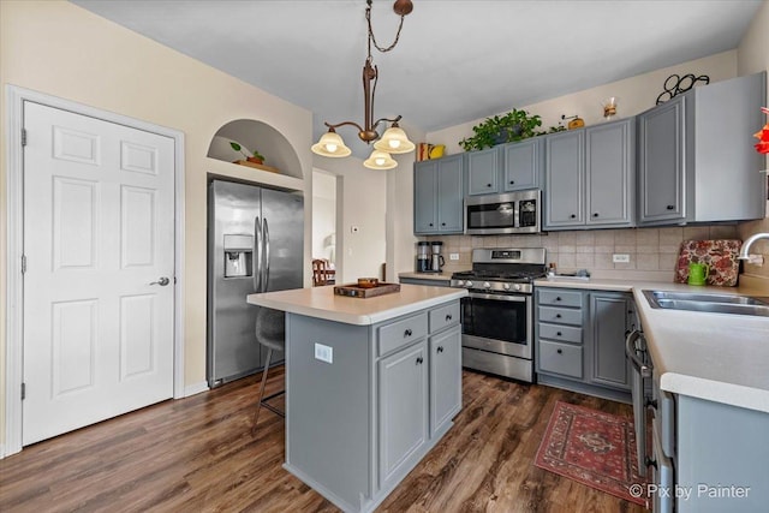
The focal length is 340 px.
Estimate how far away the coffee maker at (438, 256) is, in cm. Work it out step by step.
Opposite edges: (438, 241), (437, 272)
Actual size ≈ 38.6 cm
Size in the image = √((438 - 437)² + (272 - 241)²) = 31 px
Distance from the camera = focal length × actual size / size in the image = 340 × 38.6 / 31 = 423.4 cm
